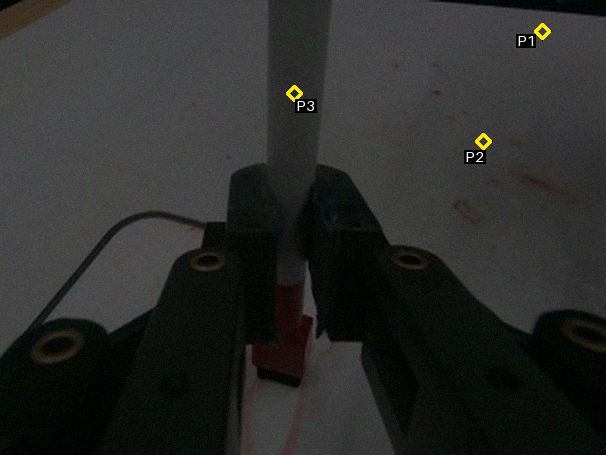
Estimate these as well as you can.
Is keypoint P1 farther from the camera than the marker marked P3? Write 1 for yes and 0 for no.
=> 1
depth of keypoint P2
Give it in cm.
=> 23.2
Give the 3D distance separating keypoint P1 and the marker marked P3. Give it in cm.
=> 34.1
